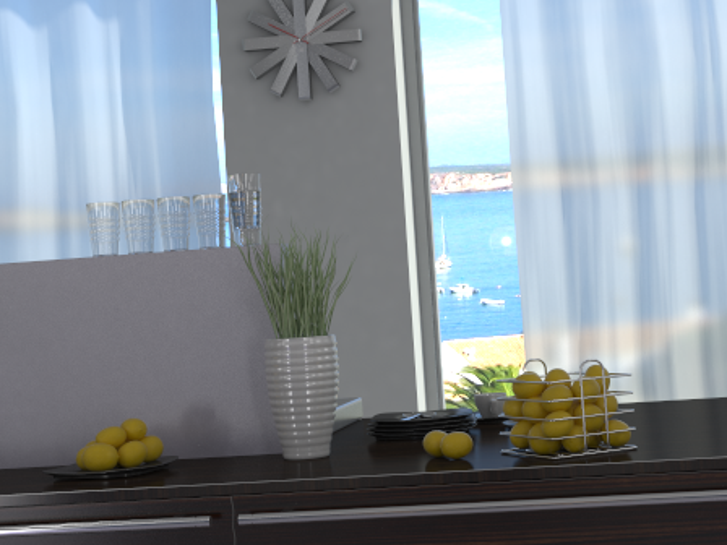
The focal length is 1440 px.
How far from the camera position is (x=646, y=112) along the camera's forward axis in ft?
19.3

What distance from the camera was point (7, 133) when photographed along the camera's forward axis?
6.38m

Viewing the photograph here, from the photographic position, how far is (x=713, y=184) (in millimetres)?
5799

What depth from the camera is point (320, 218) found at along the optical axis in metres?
6.02

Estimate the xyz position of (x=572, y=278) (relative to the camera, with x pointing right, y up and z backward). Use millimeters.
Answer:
(858, -23, -5879)

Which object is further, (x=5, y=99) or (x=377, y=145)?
(x=5, y=99)

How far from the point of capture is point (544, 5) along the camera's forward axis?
5.90m

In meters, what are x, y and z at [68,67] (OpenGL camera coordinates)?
(-1.28, 0.89, -6.32)

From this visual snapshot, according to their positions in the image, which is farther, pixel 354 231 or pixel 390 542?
pixel 354 231

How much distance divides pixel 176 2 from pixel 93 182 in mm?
858

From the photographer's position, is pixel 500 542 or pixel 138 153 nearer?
pixel 500 542

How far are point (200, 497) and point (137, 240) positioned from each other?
74 cm

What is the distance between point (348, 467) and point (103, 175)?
12.5ft

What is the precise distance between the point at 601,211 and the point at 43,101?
8.03 ft

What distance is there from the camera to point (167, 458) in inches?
117

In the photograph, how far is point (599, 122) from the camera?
5899 millimetres

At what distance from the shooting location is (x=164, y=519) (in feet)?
8.52

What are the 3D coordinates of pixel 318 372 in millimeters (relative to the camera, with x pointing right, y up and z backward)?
(-89, -200, -2920)

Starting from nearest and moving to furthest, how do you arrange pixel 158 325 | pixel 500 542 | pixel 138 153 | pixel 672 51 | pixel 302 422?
pixel 500 542, pixel 302 422, pixel 158 325, pixel 672 51, pixel 138 153

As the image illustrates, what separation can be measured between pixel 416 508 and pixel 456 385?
3691 mm

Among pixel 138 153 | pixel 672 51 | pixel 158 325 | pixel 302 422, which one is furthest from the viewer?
pixel 138 153

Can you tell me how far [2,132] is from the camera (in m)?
6.37

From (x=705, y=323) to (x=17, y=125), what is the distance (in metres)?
3.09
